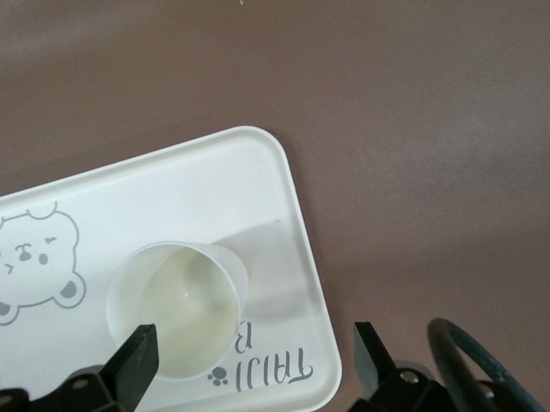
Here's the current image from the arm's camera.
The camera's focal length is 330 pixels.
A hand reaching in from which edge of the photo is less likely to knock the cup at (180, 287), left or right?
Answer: Right
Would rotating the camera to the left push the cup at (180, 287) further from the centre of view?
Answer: No
